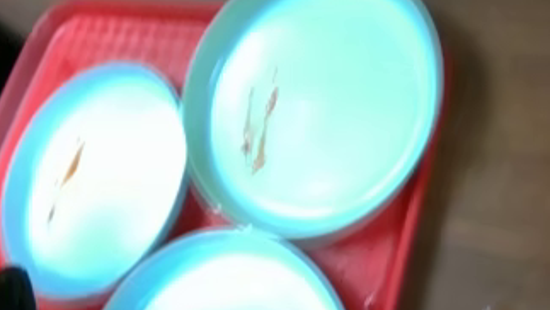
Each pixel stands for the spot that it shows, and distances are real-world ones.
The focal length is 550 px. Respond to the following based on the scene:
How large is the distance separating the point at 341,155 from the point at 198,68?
12.7cm

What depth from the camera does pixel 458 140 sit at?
1.065ft

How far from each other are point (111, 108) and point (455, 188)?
0.935 feet

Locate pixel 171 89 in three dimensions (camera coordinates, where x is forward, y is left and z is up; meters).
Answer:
(0.419, 0.078, 0.050)

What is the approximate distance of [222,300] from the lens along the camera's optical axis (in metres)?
0.36

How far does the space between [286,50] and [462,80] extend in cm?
12.1

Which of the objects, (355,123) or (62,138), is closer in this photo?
(355,123)

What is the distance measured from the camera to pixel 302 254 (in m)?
0.33

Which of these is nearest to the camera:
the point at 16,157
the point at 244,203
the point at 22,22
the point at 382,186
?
the point at 382,186

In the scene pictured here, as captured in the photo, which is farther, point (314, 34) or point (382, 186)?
point (314, 34)

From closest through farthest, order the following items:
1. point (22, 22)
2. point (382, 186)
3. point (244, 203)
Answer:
point (382, 186)
point (244, 203)
point (22, 22)

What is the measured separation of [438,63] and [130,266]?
0.25 metres

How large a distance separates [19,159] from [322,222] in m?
0.28

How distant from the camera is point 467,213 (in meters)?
0.31

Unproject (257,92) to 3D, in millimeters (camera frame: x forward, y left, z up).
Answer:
(387, 11, 44)

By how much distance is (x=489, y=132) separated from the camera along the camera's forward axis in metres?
0.32

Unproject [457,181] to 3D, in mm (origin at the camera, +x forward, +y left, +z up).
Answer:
(319, -106, -15)

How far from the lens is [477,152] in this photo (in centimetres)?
31.7

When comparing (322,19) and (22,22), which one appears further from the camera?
(22,22)

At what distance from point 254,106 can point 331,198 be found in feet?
0.29

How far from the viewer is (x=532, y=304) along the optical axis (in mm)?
284

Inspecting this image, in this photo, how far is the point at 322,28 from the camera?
0.37 m

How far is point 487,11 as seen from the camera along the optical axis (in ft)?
1.11
